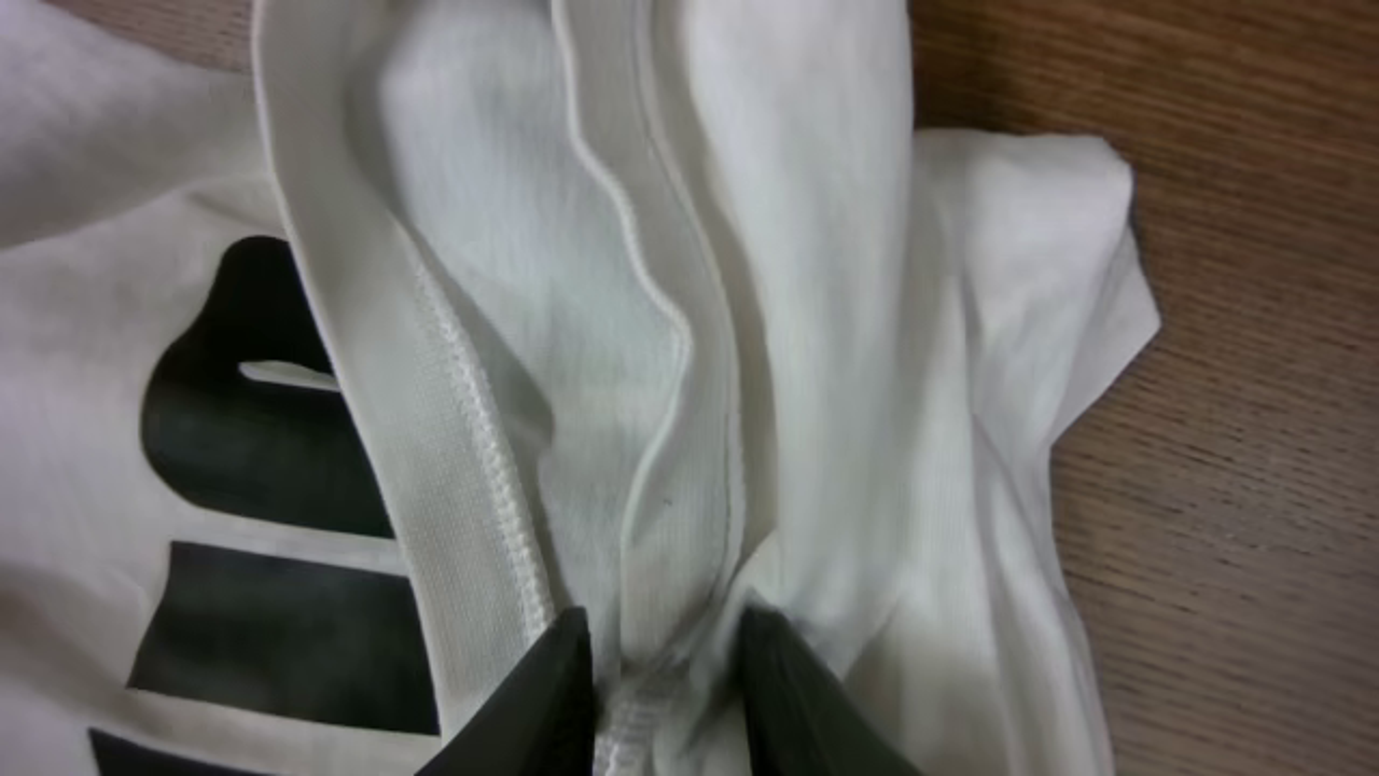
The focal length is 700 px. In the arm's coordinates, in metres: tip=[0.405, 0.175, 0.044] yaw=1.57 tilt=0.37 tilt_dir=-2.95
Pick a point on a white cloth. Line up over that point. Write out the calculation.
White cloth: pixel (729, 322)
Going straight down, the gripper lands at: (681, 642)
Gap right in the picture ≈ 0.007 m
Gap up in the picture ≈ 0.043 m
Picture right, in the arm's axes = (cos(yaw), sin(yaw)) = (cos(1.57), sin(1.57)) = (0.001, 1.000)
Picture up, in the arm's axes = (-sin(yaw), cos(yaw)) = (-1.000, 0.001)
Move = gap right × picture right + gap up × picture up = 0.007 × (0.001, 1.000) + 0.043 × (-1.000, 0.001) = (-0.043, 0.007) m
Goal = tip + move = (0.405, 0.175) + (-0.043, 0.007) = (0.362, 0.182) m
Length of the move = √((-0.043)² + 0.007²) = 0.044 m
Lined up before moving (within 0.02 m)? 0.044 ≥ 0.02, so no
